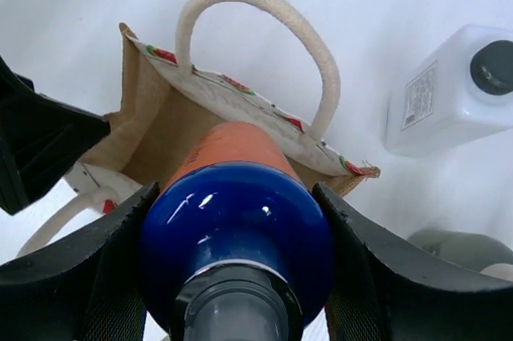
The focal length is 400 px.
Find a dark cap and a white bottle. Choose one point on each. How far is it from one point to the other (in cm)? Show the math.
Dark cap: at (501, 65), depth ≈ 25.9 cm
White bottle: at (459, 100), depth ≈ 27.7 cm
Difference across the image ≈ 2.9 cm
Depth difference = 27.7 − 25.9 = 1.8 cm
Straight-line distance = √(difference across the image² + depth difference²) = √(2.9² + 1.8²) = 3.4 cm
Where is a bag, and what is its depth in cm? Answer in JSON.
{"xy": [167, 93], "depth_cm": 43.6}
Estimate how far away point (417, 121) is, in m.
0.342
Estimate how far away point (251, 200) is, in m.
0.100
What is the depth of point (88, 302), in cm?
7.4
